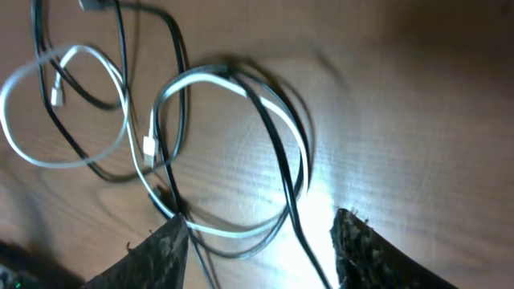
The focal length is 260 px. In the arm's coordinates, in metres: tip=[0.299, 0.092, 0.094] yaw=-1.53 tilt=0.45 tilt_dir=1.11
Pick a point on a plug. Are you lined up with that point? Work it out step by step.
Plug: at (56, 97)
Where the gripper would land: (311, 163)
Gap right in the picture ≈ -0.292 m
Gap up in the picture ≈ 0.041 m
Picture right, in the arm's axes = (cos(yaw), sin(yaw)) = (cos(-1.53), sin(-1.53)) = (0.041, -0.999)
Picture up, in the arm's axes = (-sin(yaw), cos(yaw)) = (0.999, 0.041)
Move = gap right * picture right + gap up * picture up = -0.292 * (0.041, -0.999) + 0.041 * (0.999, 0.041) = (0.029, 0.293) m
New position = tip + move = (0.299, 0.092) + (0.029, 0.293) = (0.328, 0.385) m
Distance to move = sqrt(0.029^2 + 0.293^2) = 0.294 m
Lined up (within 0.02 m)? 0.294 >= 0.02, so no
